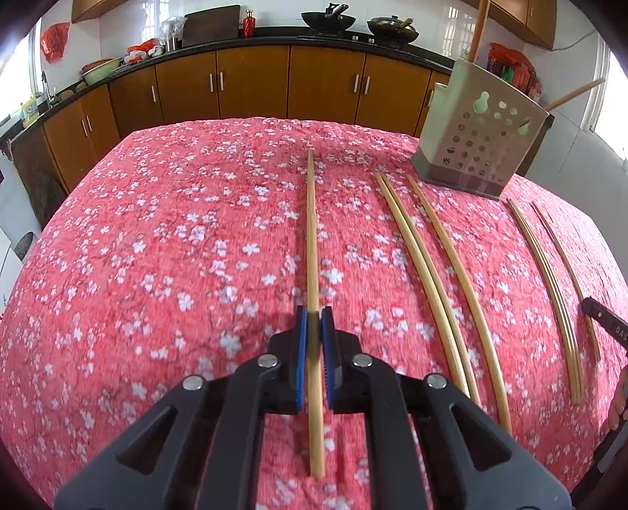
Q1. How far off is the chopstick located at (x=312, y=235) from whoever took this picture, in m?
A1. 0.163 m

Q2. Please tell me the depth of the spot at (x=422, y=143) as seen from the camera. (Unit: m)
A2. 0.233 m

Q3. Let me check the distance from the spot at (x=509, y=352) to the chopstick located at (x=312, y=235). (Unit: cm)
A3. 16.8 cm

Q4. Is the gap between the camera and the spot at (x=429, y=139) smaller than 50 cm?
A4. yes

